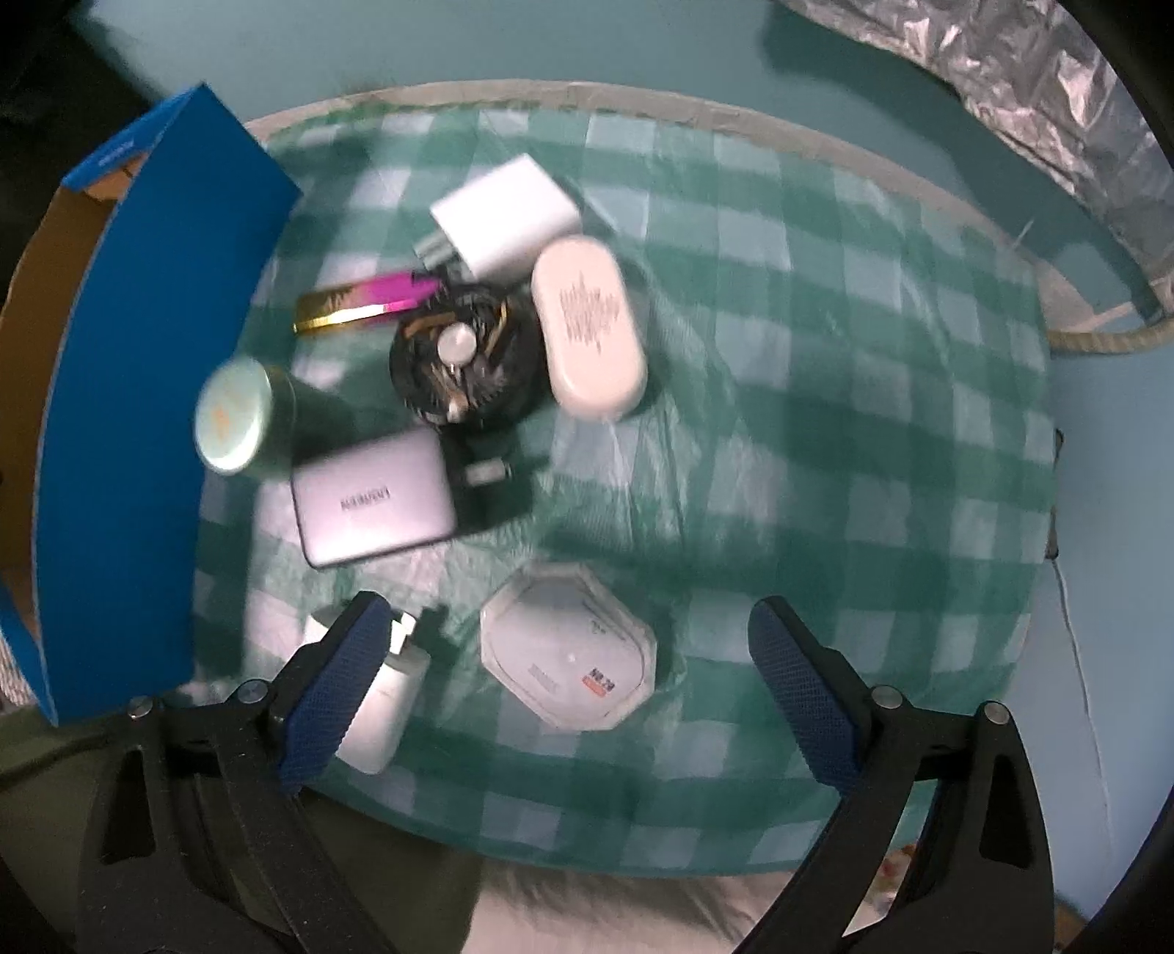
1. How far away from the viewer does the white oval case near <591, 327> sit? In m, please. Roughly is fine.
roughly 0.15 m
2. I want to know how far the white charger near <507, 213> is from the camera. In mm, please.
roughly 159 mm
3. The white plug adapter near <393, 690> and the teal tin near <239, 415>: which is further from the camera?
the white plug adapter
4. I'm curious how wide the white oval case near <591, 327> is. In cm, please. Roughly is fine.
roughly 3 cm
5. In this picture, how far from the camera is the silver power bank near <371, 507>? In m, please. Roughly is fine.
roughly 0.14 m
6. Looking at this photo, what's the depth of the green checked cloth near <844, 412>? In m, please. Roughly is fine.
roughly 0.17 m
